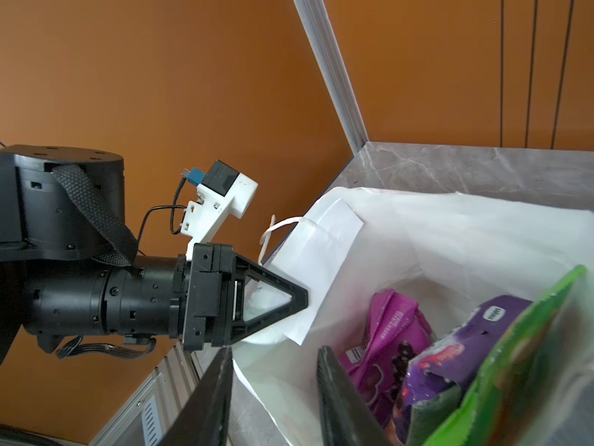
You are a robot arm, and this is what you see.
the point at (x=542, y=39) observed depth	40.6 cm
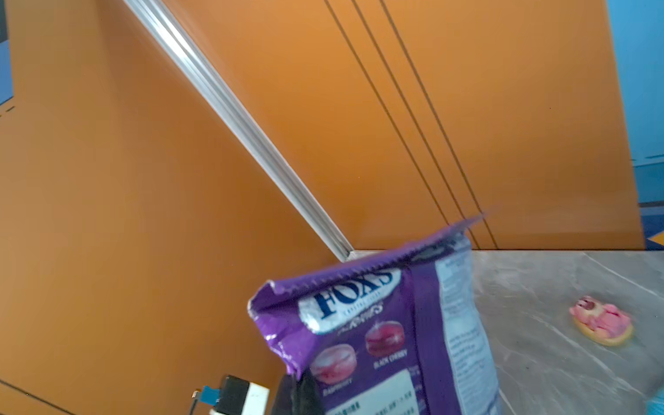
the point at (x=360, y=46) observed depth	49.4 cm
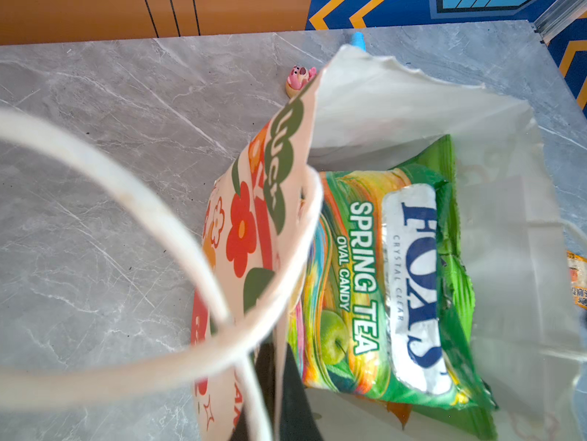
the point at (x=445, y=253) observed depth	16.3 cm
